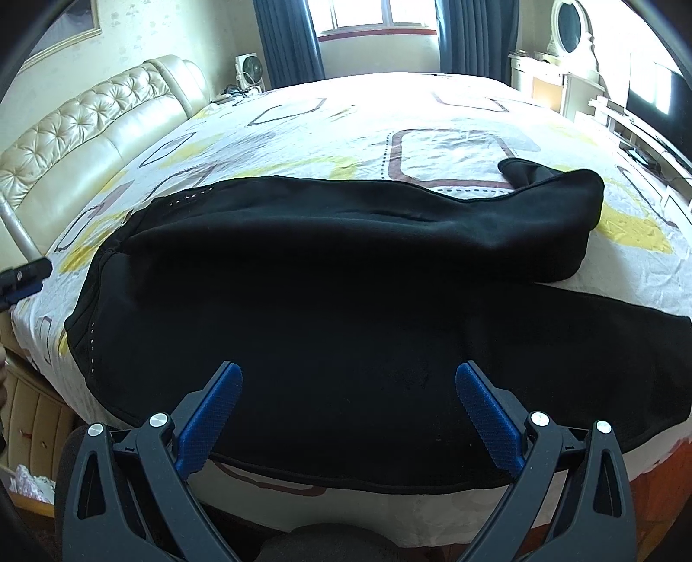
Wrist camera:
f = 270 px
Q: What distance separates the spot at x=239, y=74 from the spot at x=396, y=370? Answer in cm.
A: Roughly 286.8 centimeters in a straight line.
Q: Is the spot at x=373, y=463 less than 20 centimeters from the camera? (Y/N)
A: Y
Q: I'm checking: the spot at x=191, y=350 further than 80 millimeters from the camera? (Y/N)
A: Y
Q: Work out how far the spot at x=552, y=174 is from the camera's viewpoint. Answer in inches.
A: Somewhere near 9.4 inches.
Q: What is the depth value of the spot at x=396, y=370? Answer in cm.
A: About 15.9 centimeters from the camera.
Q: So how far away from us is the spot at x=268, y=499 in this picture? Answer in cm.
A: 13.0 centimeters, roughly.
